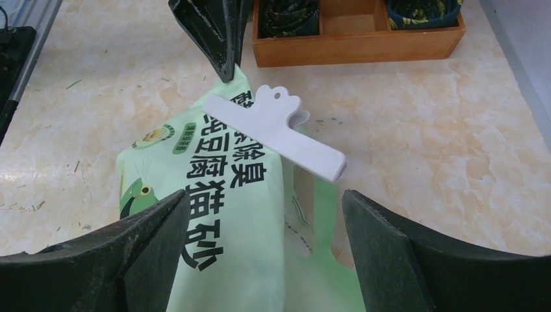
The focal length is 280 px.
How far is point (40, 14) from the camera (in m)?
0.51
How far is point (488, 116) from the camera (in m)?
0.34
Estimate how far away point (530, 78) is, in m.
0.35
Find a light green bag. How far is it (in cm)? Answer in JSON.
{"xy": [249, 270], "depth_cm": 14.2}
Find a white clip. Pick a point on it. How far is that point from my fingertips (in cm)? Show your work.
Where the fingertips would meet: at (268, 196), depth ≈ 14.9 cm
White clip: at (264, 121), depth ≈ 21.0 cm
Ahead = object depth − fingertip depth = 21.0 − 14.9 = 6.1 cm
Right of the fingertips ≈ -0.4 cm
Down from the fingertips ≈ -4.7 cm
Straight-line distance = √(ahead² + right² + down²) = √(6.1² + (-0.4)² + (-4.7)²) = 7.7 cm
